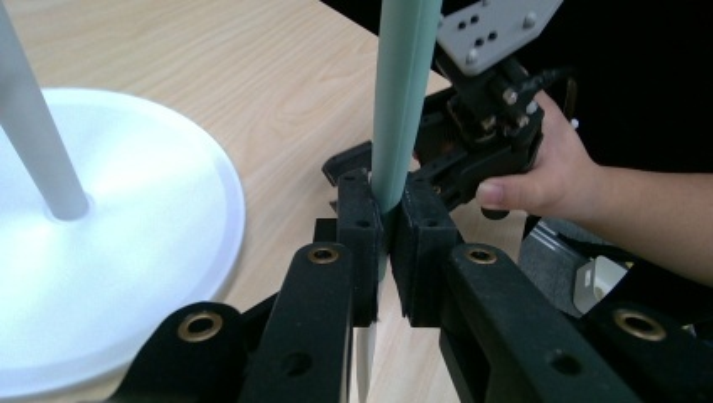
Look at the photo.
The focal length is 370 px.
1. Can you tell how far the point at (138, 188) is from the camera? Tell me briefly.
I'd estimate 24.1 cm.
2. If I'm looking through this camera, how far away is the point at (118, 170)? Tell me briefly.
I'd estimate 24.3 cm.
3. In this image, which is closer: the point at (116, 281) or the point at (318, 334)? Tell me briefly.
The point at (318, 334), by the look of it.
